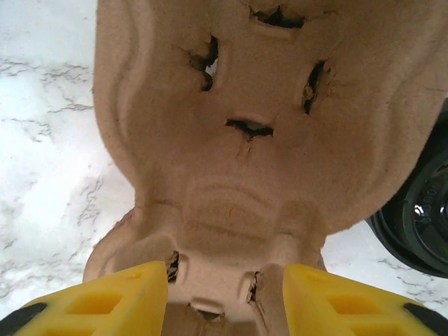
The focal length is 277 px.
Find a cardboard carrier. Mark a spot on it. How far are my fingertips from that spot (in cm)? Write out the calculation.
Where the fingertips would meet: at (225, 274), depth ≈ 9.3 cm
Cardboard carrier: at (238, 139), depth ≈ 11.8 cm
Ahead = object depth − fingertip depth = 11.8 − 9.3 = 2.5 cm
Right of the fingertips ≈ 0.6 cm
Down from the fingertips ≈ -4.9 cm
Total distance = √(ahead² + right² + down²) = √(2.5² + 0.6² + (-4.9)²) = 5.5 cm
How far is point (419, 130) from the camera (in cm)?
8.2
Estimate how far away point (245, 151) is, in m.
0.113
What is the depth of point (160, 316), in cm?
8.5
